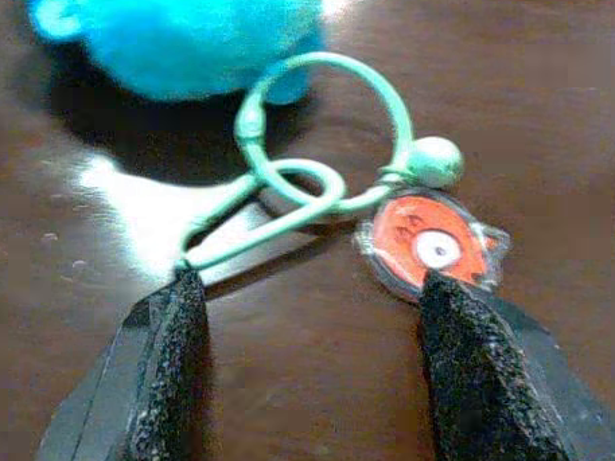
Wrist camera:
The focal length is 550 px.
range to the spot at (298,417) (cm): 10.3
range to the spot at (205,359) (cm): 10.6
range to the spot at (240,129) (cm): 11.9
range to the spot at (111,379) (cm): 7.4
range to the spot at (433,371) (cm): 10.4
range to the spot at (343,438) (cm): 10.2
